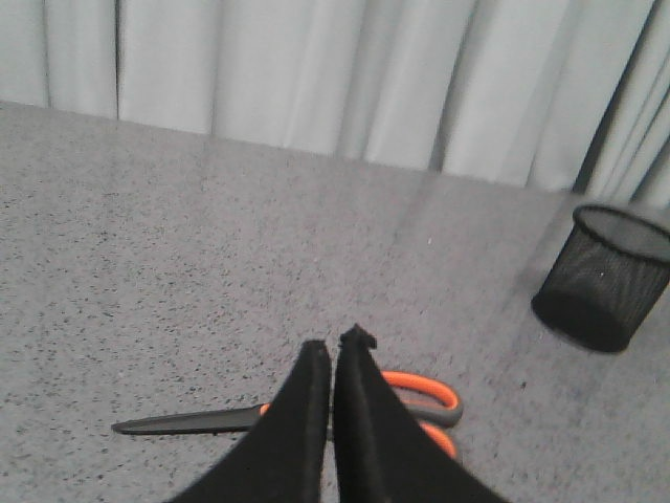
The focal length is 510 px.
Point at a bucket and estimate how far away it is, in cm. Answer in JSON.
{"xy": [609, 277], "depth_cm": 39.4}
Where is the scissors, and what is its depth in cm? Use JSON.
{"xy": [200, 422], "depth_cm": 27.7}
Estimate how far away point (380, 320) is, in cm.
39.6
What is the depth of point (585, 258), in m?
0.403
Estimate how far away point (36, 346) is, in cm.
30.1
